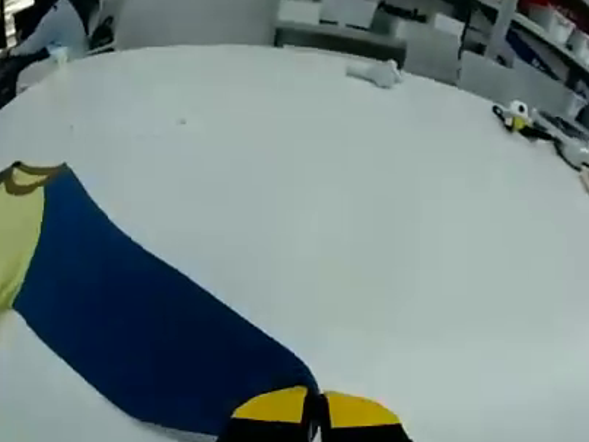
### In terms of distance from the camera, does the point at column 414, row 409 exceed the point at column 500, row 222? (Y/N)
N

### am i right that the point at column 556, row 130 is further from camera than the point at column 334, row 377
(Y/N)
Y

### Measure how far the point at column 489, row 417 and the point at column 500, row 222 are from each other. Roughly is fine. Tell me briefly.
About 29 cm, straight-line.

